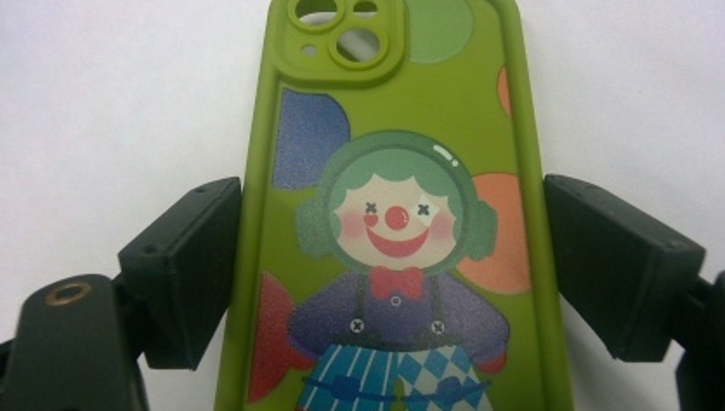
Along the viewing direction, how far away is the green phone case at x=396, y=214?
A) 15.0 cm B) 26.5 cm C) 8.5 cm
C
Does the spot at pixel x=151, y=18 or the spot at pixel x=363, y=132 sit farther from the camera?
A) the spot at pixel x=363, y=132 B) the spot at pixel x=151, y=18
B
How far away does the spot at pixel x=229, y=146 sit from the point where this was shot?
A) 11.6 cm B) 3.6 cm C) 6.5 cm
A
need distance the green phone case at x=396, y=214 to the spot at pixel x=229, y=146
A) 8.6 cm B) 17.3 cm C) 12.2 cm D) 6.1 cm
D
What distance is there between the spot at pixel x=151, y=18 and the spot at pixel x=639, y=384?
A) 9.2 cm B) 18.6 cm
B
